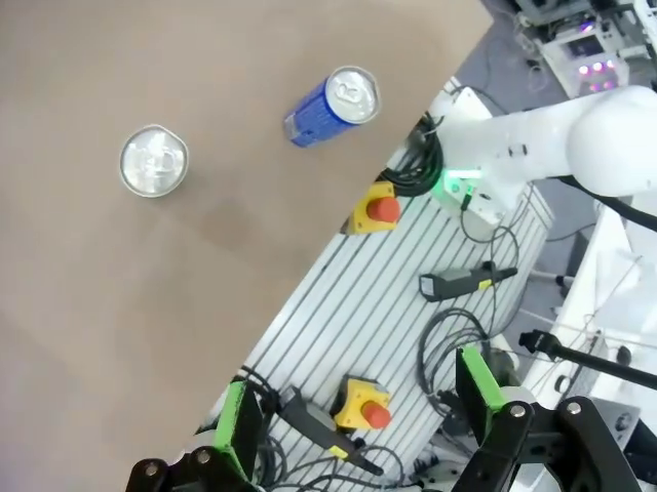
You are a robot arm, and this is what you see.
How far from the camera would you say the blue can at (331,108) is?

29.9 cm

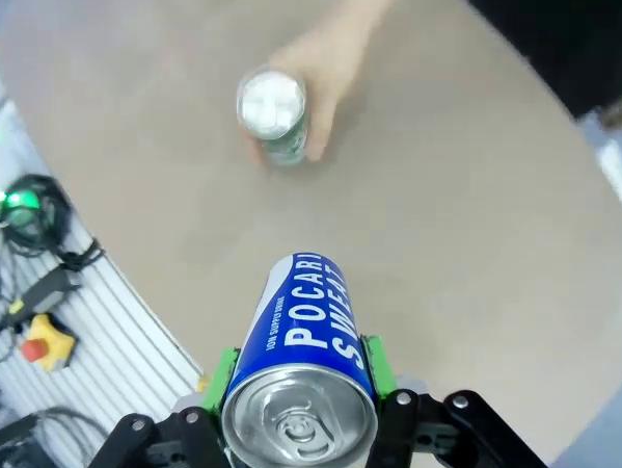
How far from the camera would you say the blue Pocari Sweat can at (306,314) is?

14.8 cm

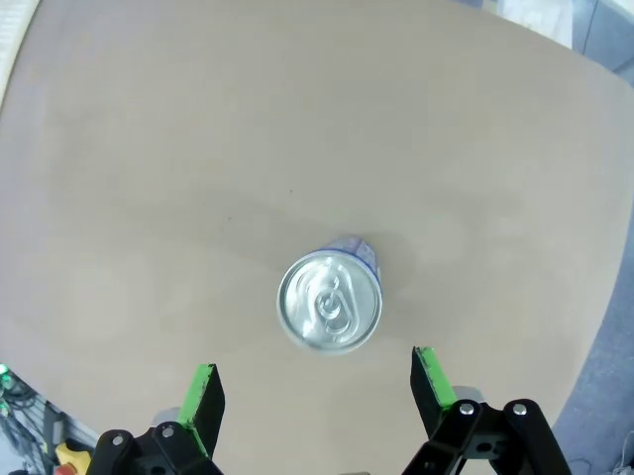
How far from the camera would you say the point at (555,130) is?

24.0 cm

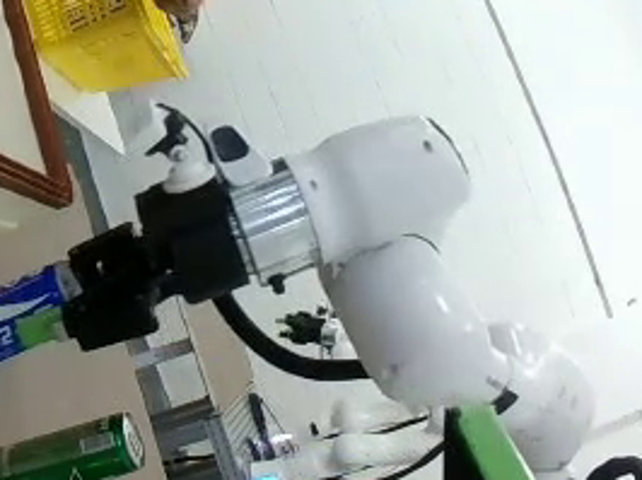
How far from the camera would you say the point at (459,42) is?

487.6 cm

